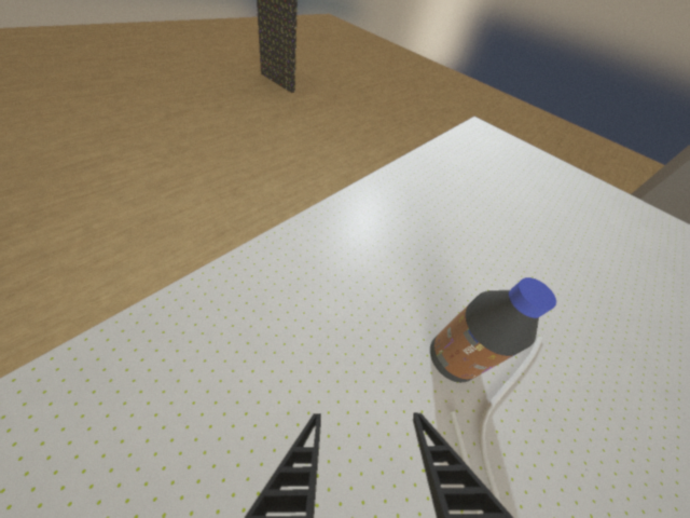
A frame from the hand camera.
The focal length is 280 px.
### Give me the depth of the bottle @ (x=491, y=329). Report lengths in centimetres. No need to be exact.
I'd estimate 24 centimeters.

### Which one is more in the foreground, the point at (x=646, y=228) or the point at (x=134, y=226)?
The point at (x=646, y=228), I think.

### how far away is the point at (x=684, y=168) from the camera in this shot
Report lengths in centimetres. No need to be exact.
The depth is 126 centimeters.

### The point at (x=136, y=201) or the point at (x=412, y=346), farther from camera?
The point at (x=136, y=201), by depth.

